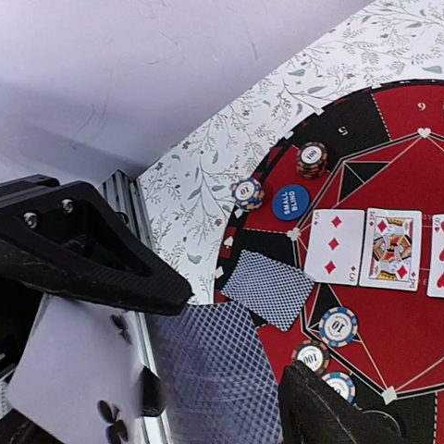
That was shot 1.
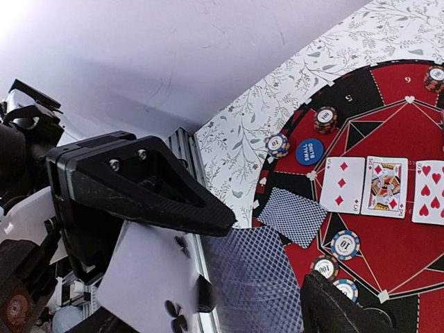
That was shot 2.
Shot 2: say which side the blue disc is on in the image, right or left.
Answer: Right
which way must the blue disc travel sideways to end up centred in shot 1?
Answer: Left
